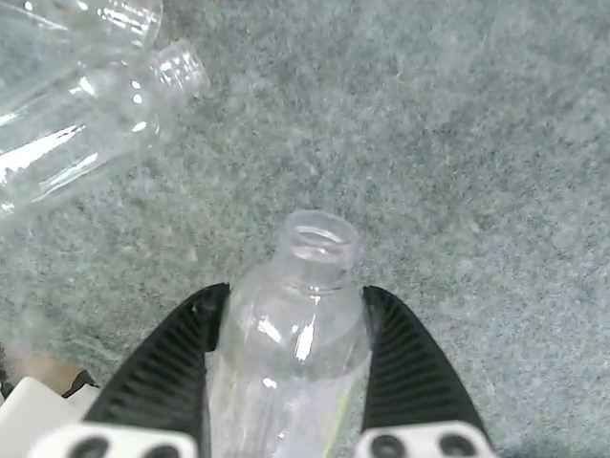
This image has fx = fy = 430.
How far off is the point at (535,242) from whoever took this picture?
a: 61cm
b: 30cm
c: 43cm
d: 21cm
Answer: d
Camera-to-point at (474,219) range?
a: 11cm
b: 21cm
Answer: b
Between the point at (64,32) and the point at (489,391), which is at greater depth?
a: the point at (489,391)
b: the point at (64,32)
Answer: a
what is distance between the point at (489,391) and the point at (479,200)
a: 46cm
b: 94cm
c: 11cm
d: 23cm
Answer: c
How far is the point at (479,200) from where the picture was taken?
a: 5cm
b: 20cm
c: 10cm
Answer: b
If I'm looking through this camera, how far away is the point at (68,224)?
a: 11cm
b: 35cm
c: 19cm
Answer: c
